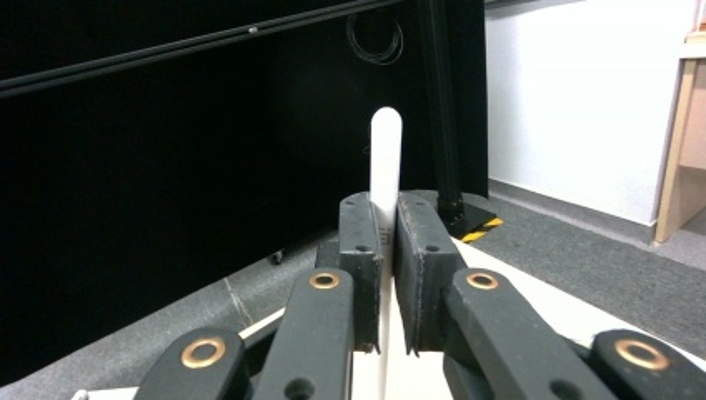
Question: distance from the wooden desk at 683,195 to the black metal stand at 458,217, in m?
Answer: About 0.812 m

